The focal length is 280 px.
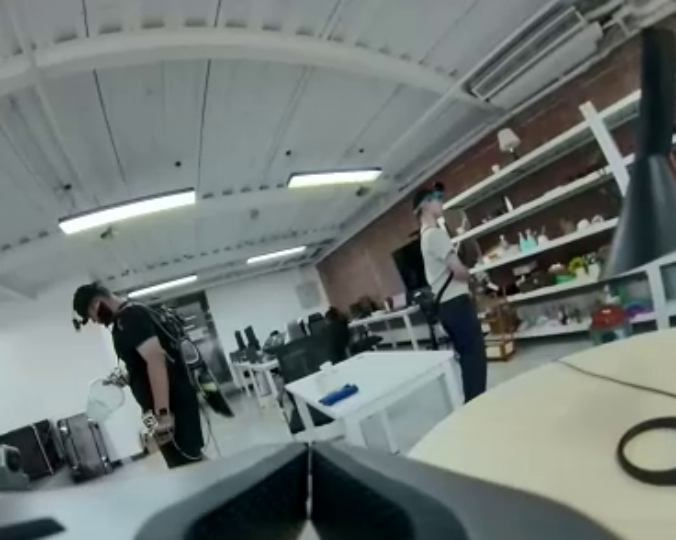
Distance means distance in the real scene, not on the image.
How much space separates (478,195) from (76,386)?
5.618 metres

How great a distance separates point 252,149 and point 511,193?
2919mm

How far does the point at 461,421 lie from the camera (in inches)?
22.42

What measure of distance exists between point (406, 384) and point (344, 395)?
0.243 m

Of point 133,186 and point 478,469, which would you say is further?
point 133,186

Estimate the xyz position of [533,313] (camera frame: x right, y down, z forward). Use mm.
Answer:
(2307, 445, 2914)

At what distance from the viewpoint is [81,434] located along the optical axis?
232.9 centimetres

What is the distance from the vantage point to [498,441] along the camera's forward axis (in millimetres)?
438

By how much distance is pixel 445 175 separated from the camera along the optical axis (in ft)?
12.609

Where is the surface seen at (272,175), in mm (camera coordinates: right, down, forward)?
(-756, -1135, 3209)

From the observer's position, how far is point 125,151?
6.024 feet

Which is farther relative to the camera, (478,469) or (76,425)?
(76,425)

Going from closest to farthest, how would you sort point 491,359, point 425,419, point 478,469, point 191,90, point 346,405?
point 478,469 → point 346,405 → point 191,90 → point 425,419 → point 491,359

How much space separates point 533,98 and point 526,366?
2795mm

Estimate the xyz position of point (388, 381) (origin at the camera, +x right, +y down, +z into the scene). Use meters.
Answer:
(0.211, 0.446, 1.063)

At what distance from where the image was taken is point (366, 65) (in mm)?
1854

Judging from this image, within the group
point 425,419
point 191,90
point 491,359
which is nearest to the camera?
point 191,90

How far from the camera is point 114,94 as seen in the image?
136.2 cm

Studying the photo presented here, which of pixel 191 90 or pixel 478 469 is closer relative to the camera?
pixel 478 469

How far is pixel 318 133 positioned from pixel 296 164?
1.780 feet

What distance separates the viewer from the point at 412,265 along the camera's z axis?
4.249 meters

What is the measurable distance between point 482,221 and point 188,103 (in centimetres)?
341.7

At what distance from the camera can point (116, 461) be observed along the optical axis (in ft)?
8.082
